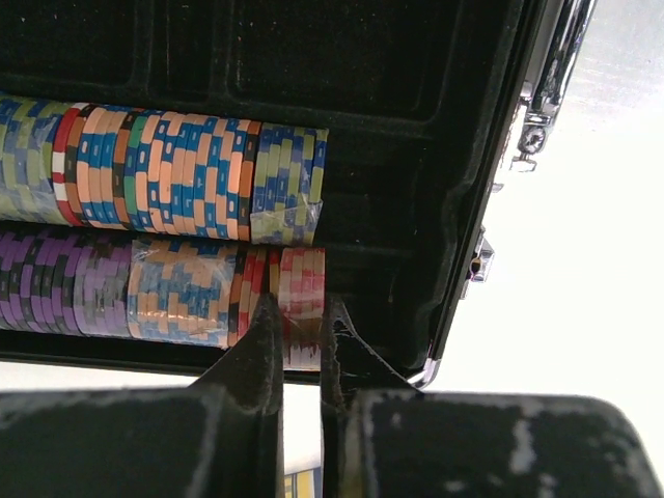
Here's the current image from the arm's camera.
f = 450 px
From the look of it, the spot at pixel (111, 104) is fourteen centimetres from the camera.
The range from the camera to the spot at pixel (169, 100) is fourteen centimetres.
Along the camera's viewing axis, the spot at pixel (658, 117) is eighteen centimetres out.
